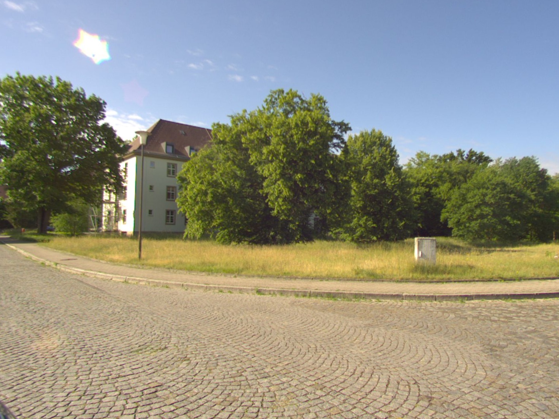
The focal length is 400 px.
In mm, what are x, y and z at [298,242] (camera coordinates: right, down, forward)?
(1556, 2506, 30474)

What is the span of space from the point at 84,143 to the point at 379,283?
4626 cm

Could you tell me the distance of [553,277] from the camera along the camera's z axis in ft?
38.7

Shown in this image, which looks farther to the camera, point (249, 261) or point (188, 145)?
point (188, 145)

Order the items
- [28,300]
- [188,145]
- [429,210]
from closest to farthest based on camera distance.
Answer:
[28,300] → [429,210] → [188,145]

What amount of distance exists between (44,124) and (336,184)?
121 ft

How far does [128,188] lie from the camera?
60722 mm

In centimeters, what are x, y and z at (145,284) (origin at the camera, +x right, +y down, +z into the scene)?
(-397, 219, 1214)

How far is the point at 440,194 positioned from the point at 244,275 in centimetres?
6358

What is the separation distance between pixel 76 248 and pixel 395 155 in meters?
30.8

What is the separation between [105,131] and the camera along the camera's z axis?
4870cm

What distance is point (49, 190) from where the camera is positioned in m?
43.7

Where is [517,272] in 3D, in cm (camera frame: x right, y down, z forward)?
(748, 193, 1189)

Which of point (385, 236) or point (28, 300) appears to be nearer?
point (28, 300)

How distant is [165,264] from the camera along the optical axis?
50.2ft

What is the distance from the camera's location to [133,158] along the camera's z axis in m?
59.1

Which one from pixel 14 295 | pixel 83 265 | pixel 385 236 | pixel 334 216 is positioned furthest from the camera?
pixel 385 236

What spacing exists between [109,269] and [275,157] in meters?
14.4

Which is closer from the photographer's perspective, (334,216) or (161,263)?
(161,263)

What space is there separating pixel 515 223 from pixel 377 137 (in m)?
19.9

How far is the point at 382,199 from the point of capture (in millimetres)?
39838

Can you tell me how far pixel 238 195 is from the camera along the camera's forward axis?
1223 inches

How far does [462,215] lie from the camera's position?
47.6 metres
